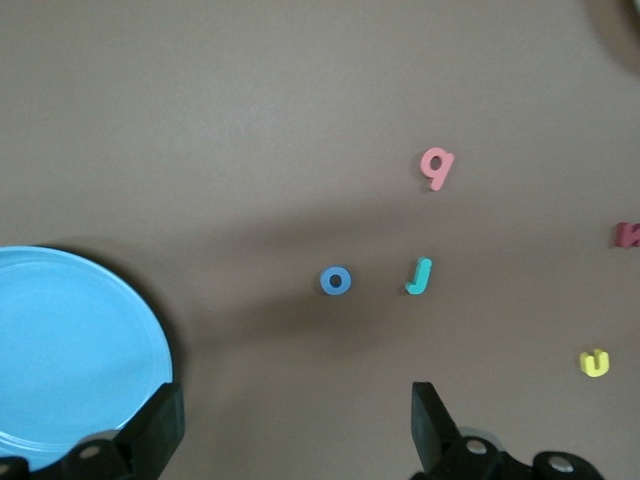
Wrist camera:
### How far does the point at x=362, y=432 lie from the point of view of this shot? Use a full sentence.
The camera depth at the point at x=362, y=432 is 355 millimeters.

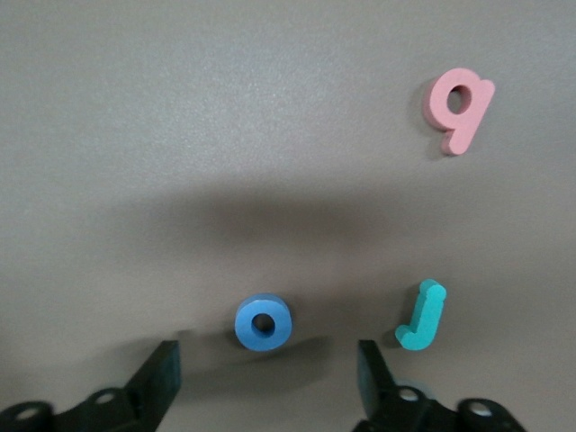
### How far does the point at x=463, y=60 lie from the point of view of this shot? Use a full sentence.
The camera depth at the point at x=463, y=60 is 148 millimeters.

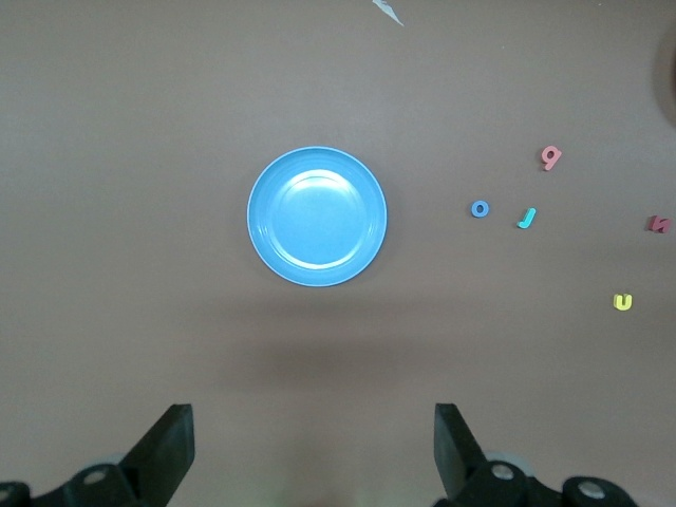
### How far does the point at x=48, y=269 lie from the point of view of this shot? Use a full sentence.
The camera depth at the point at x=48, y=269 is 605 millimeters.

